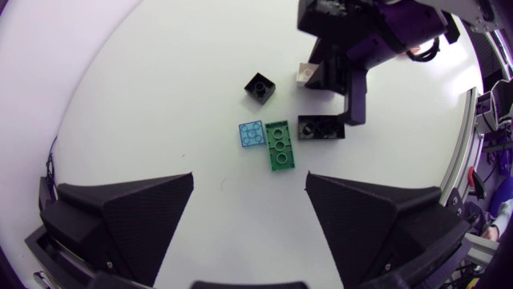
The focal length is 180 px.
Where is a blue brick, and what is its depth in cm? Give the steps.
Location: (250, 134)
Edges: (249, 122), (253, 145)
Apparent size = sqrt((253 - 249)^2 + (145 - 122)^2) = 23 px
True size ≈ 3.2 cm
Distance = focal length * true size / apparent size = 180 * 3.2 / 23 = 25.0 cm
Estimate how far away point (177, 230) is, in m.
0.26
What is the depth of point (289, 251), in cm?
22.1
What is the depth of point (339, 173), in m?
0.23
